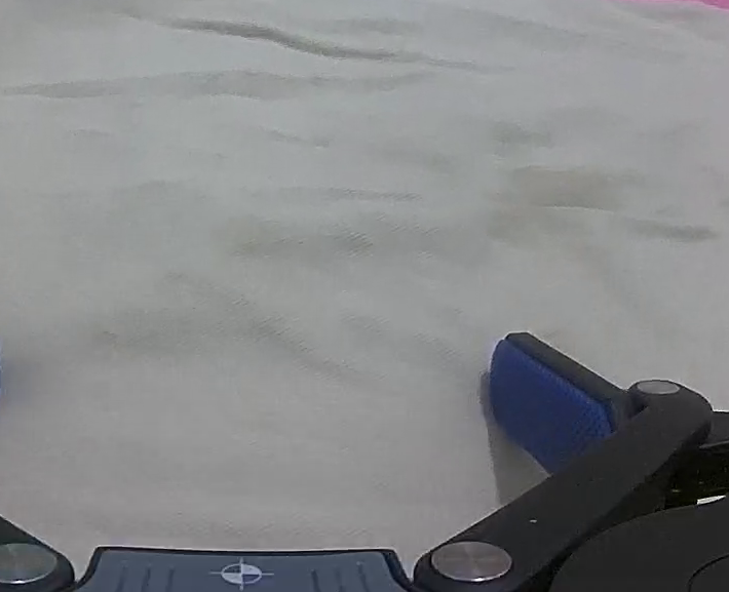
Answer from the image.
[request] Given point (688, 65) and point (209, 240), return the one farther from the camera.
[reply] point (688, 65)
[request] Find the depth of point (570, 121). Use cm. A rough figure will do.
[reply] 22 cm
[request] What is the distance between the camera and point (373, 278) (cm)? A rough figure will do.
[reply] 17 cm
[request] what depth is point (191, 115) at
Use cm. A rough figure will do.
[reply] 20 cm
